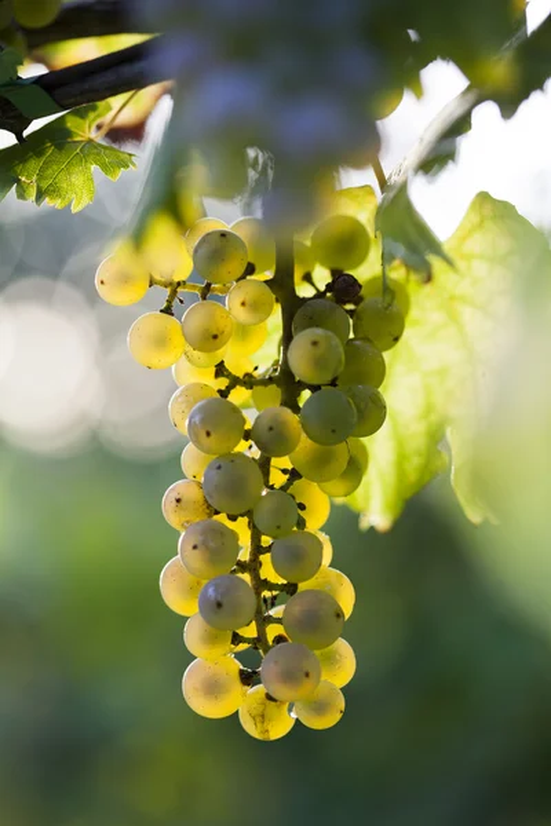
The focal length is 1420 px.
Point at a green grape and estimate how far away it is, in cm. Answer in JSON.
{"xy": [214, 687], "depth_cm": 34.5}
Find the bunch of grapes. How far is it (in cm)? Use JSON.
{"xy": [262, 454], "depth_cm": 34.7}
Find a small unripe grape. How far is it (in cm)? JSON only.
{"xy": [313, 618], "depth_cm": 33.5}
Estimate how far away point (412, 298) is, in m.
0.397
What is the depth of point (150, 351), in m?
0.365
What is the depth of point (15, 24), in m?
0.335
